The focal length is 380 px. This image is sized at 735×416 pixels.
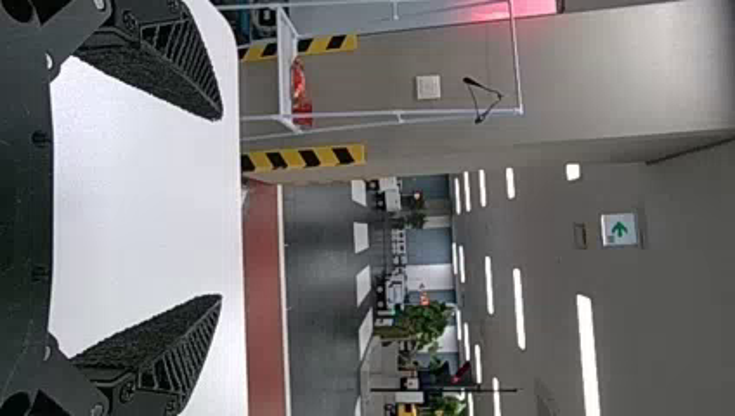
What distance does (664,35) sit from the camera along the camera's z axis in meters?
1.850

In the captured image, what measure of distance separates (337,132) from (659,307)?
2.484 m

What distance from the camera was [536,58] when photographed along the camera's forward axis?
1.917m

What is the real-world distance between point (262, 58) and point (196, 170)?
189.0 cm

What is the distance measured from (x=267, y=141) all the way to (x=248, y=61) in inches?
18.96

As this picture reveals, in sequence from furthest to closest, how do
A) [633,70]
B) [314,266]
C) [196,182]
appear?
[314,266]
[633,70]
[196,182]

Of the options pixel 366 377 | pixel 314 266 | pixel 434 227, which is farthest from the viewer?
pixel 434 227

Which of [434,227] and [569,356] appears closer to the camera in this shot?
[569,356]

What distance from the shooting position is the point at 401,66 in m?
2.021

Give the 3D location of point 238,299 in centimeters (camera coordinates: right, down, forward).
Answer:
(-17.4, 12.5, 50.5)

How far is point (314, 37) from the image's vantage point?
2.080m

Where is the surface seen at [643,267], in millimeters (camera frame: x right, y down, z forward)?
(2004, 446, 2696)

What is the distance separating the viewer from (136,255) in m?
0.330

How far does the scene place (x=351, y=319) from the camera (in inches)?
231.33

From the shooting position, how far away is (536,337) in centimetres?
531.4

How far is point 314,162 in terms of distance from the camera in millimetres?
2073

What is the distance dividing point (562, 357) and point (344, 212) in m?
3.491

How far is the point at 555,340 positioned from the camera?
455.9 cm

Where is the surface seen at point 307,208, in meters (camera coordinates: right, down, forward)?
(-0.615, 0.025, 3.860)

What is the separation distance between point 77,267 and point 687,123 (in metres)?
2.384

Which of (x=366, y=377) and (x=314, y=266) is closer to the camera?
(x=314, y=266)

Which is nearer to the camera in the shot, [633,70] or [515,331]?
[633,70]

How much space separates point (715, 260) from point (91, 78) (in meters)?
2.801
